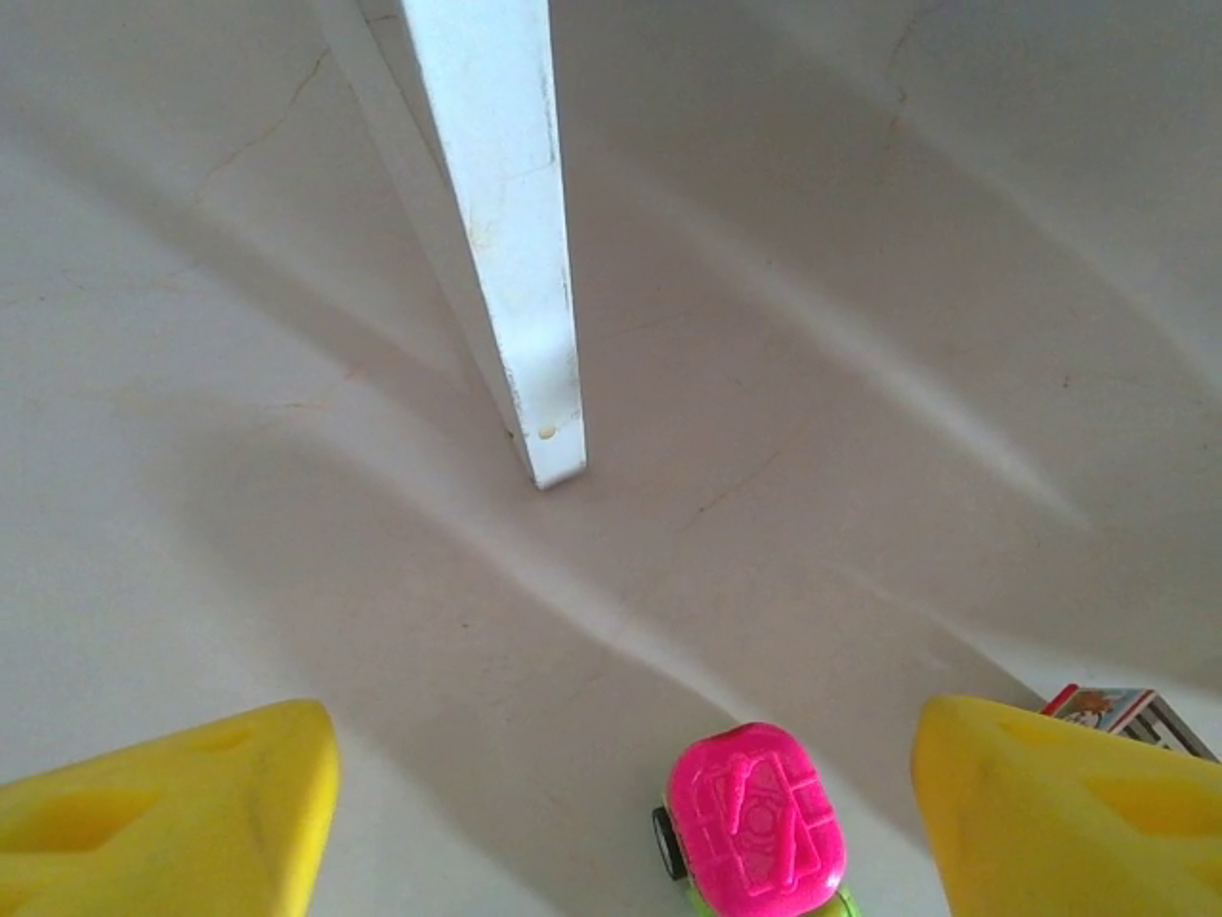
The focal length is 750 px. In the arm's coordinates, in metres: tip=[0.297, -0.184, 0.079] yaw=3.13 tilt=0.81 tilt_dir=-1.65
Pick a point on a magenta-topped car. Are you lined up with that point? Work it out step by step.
Magenta-topped car: at (755, 824)
Going straight down, the gripper lands at: (603, 738)
Error right in the picture ≈ 0.023 m
Error up in the picture ≈ -0.014 m
Picture right, in the arm's axes = (cos(yaw), sin(yaw)) = (cos(3.13), sin(3.13)) = (-1.000, 0.012)
Picture up, in the arm's axes = (-sin(yaw), cos(yaw)) = (-0.012, -1.000)
Move = error right × picture right + error up × picture up = 0.023 × (-1.000, 0.012) + (-0.014) × (-0.012, -1.000) = (-0.023, 0.014) m
New position = tip + move = (0.297, -0.184) + (-0.023, 0.014) = (0.274, -0.170) m
Length of the move = √((-0.023)² + 0.014²) = 0.027 m
Lined up (within 0.02 m)? 0.027 ≥ 0.02, so no
